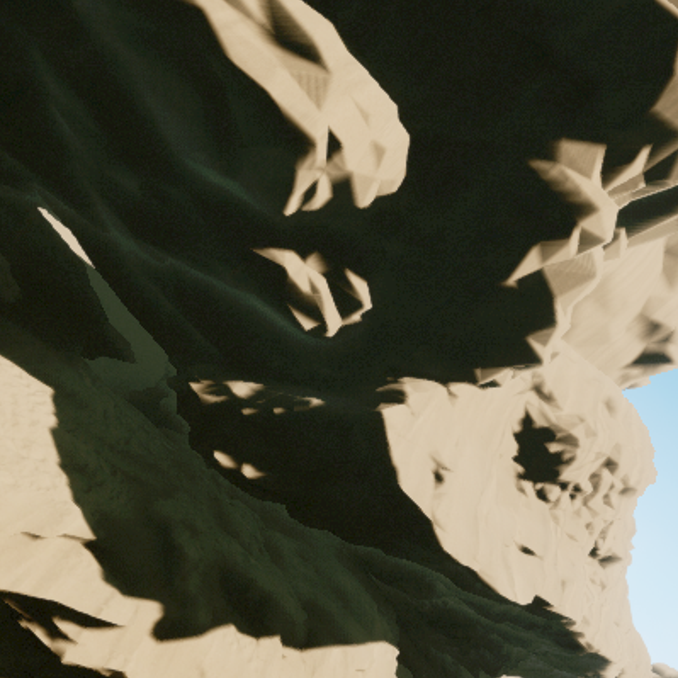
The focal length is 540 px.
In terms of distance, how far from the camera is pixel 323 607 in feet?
55.5

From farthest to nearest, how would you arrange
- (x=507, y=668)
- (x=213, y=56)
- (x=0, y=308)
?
(x=507, y=668) → (x=0, y=308) → (x=213, y=56)

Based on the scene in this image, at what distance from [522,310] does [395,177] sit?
5.71 meters

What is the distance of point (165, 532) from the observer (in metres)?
14.6

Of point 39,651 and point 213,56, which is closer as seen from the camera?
point 213,56

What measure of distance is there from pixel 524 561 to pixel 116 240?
645 inches

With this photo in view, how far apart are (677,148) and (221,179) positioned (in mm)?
11415

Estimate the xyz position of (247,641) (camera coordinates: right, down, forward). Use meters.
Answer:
(-2.34, 7.89, 13.77)

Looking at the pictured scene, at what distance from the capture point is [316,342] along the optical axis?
1814 cm

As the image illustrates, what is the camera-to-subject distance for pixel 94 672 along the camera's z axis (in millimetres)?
11225

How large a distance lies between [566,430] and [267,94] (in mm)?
14614

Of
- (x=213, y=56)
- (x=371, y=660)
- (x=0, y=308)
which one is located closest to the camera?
(x=213, y=56)

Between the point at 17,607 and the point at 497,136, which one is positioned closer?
the point at 17,607

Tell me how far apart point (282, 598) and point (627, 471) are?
13.2 m

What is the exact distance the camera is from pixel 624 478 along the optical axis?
61.8 ft

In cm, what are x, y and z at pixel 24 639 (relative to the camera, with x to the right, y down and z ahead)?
(-640, 624, 1145)

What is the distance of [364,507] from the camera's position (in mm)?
13019

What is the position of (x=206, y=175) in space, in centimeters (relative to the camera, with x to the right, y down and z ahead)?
(-310, -388, 1417)

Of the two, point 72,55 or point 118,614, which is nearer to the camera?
point 118,614

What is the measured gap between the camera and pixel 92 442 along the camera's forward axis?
15525mm

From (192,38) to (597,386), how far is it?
18.7 m

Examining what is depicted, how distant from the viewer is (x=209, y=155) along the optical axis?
1255 centimetres

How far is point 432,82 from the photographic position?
525 inches
